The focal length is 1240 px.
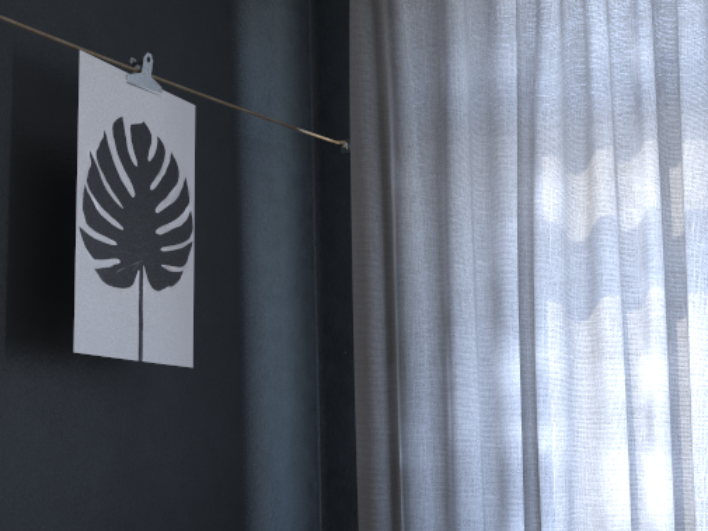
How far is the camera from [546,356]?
2.97m

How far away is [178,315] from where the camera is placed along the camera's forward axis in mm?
2570

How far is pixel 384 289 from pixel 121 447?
87 centimetres

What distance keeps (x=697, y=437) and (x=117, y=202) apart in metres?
1.39

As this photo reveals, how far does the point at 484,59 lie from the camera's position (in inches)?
121

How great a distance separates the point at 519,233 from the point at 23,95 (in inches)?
48.0

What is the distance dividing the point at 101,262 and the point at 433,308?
0.98 m

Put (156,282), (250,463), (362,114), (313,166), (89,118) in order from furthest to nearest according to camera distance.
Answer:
(313,166) → (362,114) → (250,463) → (156,282) → (89,118)

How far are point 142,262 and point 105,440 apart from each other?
0.37 meters

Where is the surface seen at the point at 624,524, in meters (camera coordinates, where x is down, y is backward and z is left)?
(0.60, -2.85, -0.63)

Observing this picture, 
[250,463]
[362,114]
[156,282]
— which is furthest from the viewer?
[362,114]

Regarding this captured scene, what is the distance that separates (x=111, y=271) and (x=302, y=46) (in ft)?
4.20

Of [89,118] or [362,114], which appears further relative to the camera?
[362,114]

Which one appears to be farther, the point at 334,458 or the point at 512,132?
the point at 334,458

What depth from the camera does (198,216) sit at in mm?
2883

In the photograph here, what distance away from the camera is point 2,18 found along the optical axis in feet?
7.06

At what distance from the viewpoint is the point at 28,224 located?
2.33 m

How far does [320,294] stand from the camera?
11.1 ft

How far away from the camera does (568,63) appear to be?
2.98m

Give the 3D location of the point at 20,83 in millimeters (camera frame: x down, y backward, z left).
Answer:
(-340, -2348, 624)

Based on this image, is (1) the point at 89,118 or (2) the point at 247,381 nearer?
(1) the point at 89,118

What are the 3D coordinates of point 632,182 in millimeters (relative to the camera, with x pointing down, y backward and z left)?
(-190, -2898, -646)

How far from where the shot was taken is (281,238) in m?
3.25
